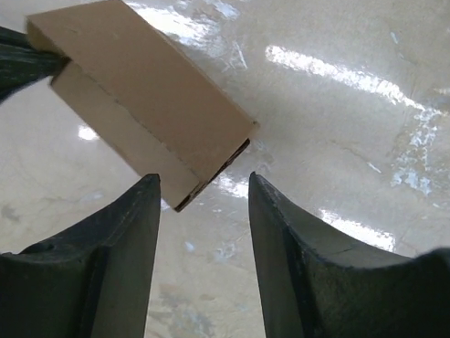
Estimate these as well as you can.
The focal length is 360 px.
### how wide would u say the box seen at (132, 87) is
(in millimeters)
69 millimeters

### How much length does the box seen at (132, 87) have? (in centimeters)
10.7 centimeters

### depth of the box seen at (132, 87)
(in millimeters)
162 millimeters

